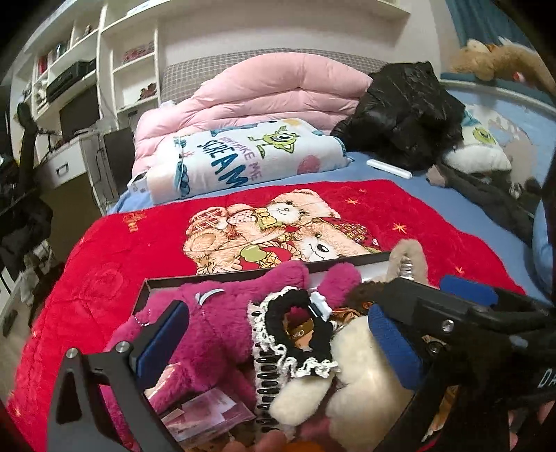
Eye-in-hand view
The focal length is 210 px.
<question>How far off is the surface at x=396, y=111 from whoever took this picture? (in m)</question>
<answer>0.546 m or so.</answer>
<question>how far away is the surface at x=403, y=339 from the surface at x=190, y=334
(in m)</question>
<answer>About 0.125 m.</answer>
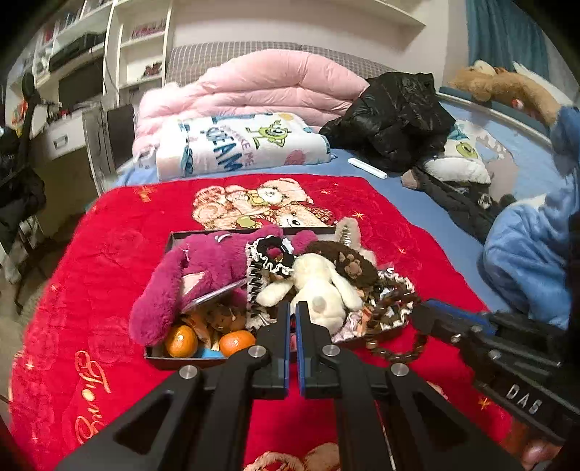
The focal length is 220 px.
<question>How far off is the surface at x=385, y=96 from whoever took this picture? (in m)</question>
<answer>0.714 m or so.</answer>
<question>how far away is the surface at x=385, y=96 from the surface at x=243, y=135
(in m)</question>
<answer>About 0.625 m.</answer>
